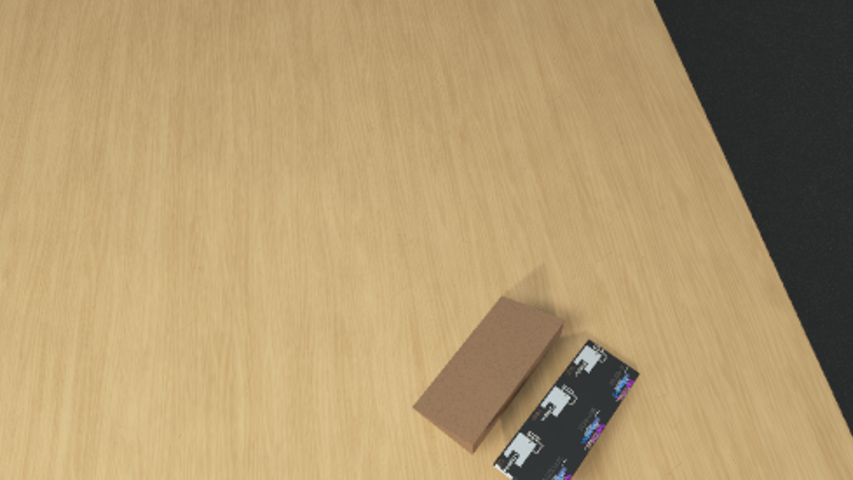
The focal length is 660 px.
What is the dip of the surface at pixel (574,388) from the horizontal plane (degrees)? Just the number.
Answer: 18
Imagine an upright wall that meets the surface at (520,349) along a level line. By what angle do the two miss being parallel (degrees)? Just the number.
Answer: 60
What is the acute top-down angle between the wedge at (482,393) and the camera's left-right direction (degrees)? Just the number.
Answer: 51
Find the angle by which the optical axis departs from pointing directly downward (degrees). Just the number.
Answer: 29
